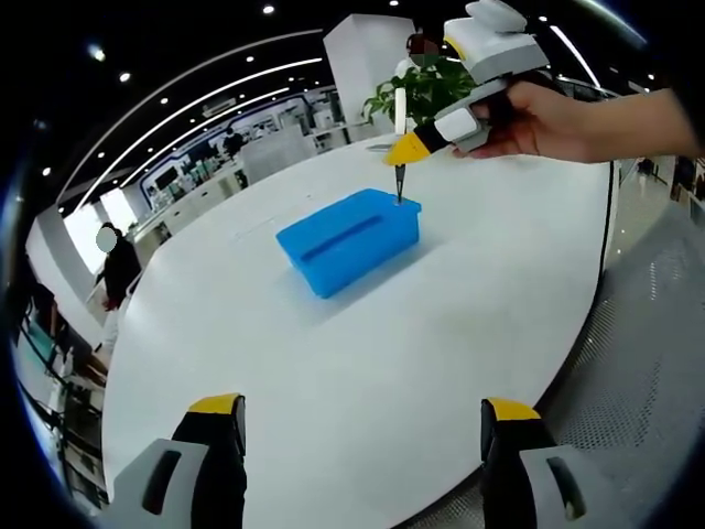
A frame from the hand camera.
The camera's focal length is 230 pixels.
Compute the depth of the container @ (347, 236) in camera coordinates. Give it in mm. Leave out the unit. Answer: 356
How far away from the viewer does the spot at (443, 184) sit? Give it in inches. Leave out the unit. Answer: 17.4
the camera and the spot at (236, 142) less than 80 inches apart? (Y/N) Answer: N
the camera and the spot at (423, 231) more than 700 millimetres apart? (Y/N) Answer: N
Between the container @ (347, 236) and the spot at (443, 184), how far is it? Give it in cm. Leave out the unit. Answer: 25.3
